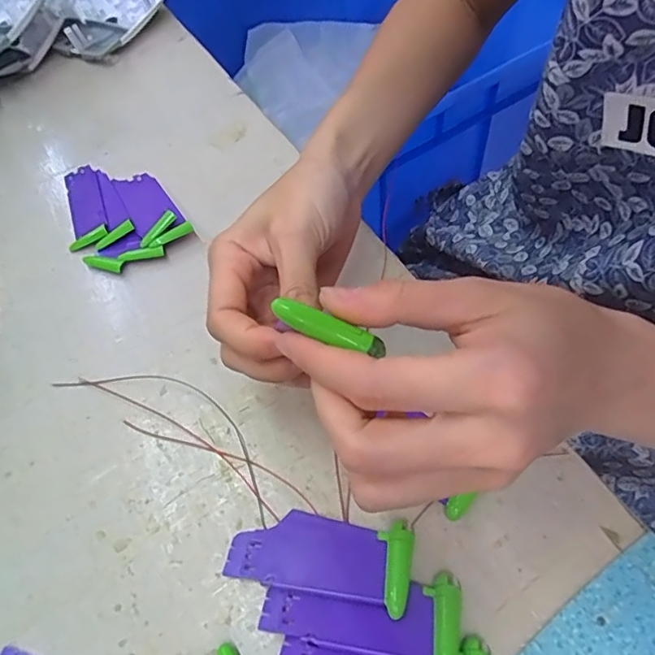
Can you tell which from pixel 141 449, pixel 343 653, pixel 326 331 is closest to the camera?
pixel 326 331

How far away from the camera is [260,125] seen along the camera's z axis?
1.402 ft

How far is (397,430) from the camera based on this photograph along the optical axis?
0.175 m

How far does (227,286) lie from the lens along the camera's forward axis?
9.85 inches

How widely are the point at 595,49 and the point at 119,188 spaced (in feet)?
1.056

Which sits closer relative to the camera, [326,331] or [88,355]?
[326,331]

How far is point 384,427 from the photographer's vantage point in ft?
0.579

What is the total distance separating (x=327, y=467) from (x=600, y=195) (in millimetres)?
232

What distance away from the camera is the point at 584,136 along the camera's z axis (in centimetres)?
27.4

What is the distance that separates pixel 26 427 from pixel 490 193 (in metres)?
0.403

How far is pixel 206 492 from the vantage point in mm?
288

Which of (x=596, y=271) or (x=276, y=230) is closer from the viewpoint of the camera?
(x=276, y=230)

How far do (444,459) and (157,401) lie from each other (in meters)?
0.201

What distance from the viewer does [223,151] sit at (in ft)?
1.381

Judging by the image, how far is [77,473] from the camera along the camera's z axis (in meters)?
0.295

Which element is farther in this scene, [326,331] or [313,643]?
[313,643]

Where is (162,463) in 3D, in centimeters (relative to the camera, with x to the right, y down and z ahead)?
(-9.3, 7.7, 29.5)

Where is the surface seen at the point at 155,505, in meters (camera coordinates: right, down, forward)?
(-0.093, 0.097, 0.284)

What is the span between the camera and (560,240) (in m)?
0.378

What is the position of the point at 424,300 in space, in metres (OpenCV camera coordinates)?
(0.036, -0.010, 0.193)

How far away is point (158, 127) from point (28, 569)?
33.9 centimetres

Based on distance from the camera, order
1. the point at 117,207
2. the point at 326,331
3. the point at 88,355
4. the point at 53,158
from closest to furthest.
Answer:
1. the point at 326,331
2. the point at 88,355
3. the point at 117,207
4. the point at 53,158

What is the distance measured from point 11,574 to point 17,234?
0.235 m
